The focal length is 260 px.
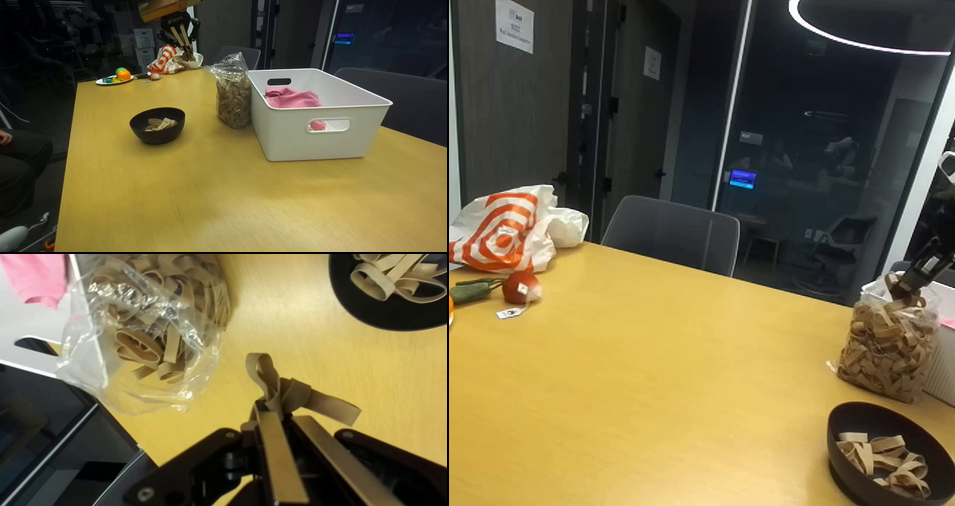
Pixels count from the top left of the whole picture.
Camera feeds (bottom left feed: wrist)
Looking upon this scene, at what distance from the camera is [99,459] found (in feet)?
10.07

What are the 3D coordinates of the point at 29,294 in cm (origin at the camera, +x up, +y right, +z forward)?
(10.9, -24.6, 32.3)

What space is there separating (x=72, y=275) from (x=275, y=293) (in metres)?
0.26

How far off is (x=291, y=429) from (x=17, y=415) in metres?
3.74

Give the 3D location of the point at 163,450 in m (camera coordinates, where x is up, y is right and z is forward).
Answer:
(-0.192, -0.171, 0.715)

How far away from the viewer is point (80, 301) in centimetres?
22.6

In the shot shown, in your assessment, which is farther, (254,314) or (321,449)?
(254,314)

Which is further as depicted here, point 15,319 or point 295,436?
point 15,319

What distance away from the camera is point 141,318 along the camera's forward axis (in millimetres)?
224

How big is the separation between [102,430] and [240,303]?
2684mm

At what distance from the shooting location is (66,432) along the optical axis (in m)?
2.20

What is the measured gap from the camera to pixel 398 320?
0.962 feet

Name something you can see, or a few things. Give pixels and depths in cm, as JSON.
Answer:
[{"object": "bag", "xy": [167, 306], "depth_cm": 21.9}]

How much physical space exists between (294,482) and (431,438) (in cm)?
49.3

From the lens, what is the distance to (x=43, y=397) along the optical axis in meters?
2.60

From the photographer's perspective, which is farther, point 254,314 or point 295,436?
point 254,314

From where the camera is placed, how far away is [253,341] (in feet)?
1.38

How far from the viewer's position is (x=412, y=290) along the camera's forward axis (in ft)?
0.96
